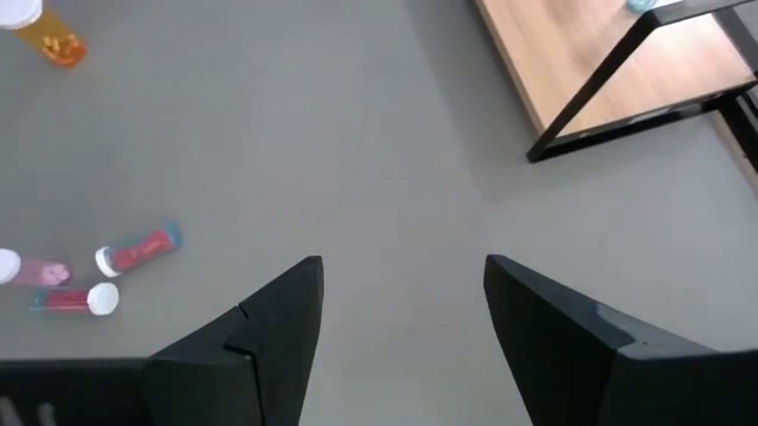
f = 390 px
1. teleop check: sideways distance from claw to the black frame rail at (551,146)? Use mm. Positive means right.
144
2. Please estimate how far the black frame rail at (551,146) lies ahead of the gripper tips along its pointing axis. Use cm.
24.4
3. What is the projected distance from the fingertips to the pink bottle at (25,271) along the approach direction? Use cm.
17.1
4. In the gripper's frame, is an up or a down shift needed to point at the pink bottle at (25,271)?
down
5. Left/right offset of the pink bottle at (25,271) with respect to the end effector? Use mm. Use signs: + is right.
-290
